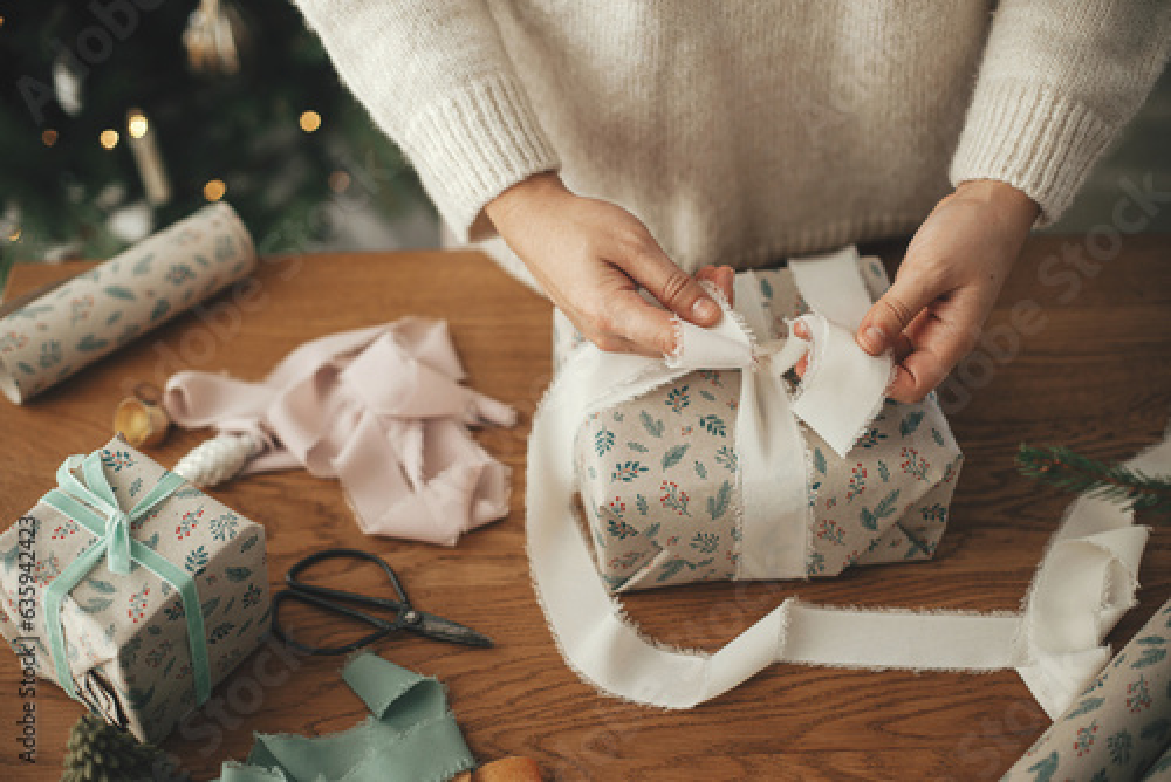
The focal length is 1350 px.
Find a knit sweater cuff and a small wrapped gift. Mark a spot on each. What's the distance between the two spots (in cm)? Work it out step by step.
Knit sweater cuff: pixel (476, 148), depth ≈ 80.5 cm
Small wrapped gift: pixel (703, 464), depth ≈ 76.2 cm
Offset across the image ≈ 22.8 cm
Depth offset = 80.5 − 76.2 = 4.3 cm
Total distance = √(offset across the image² + depth offset²) = √(22.8² + 4.3²) = 23.2 cm
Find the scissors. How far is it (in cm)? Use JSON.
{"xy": [368, 602], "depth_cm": 78.7}
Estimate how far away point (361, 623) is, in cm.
78.4
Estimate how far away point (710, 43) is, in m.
0.85
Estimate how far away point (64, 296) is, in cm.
91.9
